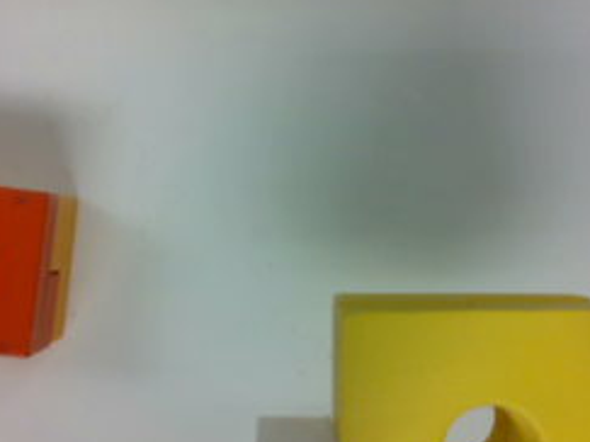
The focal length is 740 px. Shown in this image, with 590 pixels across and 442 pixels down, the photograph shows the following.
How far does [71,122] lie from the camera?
210 mm

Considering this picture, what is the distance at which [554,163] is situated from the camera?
0.709 feet

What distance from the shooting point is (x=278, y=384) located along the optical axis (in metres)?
0.21

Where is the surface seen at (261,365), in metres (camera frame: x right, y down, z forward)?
(-0.010, 0.041, 0.211)

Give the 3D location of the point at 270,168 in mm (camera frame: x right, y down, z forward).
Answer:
(-7, -15, 212)

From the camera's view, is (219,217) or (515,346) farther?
(219,217)

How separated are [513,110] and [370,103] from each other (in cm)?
4.1

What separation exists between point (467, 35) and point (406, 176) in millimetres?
44

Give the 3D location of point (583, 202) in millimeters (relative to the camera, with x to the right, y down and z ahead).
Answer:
(83, -5, 216)

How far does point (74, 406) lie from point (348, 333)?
12.2 cm

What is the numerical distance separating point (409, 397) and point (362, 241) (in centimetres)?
10.1

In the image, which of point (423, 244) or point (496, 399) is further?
point (423, 244)

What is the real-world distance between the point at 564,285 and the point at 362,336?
0.398ft

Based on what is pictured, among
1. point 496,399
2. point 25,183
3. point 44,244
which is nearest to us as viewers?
point 496,399

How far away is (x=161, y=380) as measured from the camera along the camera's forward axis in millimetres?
210

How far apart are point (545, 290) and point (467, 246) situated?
26 millimetres

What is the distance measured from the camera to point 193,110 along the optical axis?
0.21m

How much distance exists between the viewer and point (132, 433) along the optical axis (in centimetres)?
20.9

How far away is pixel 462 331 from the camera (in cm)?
11.5

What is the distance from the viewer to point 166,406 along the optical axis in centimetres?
21.0

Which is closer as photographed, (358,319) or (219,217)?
(358,319)

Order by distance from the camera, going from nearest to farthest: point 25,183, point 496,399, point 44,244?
point 496,399
point 44,244
point 25,183

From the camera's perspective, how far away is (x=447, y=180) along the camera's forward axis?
0.21 meters
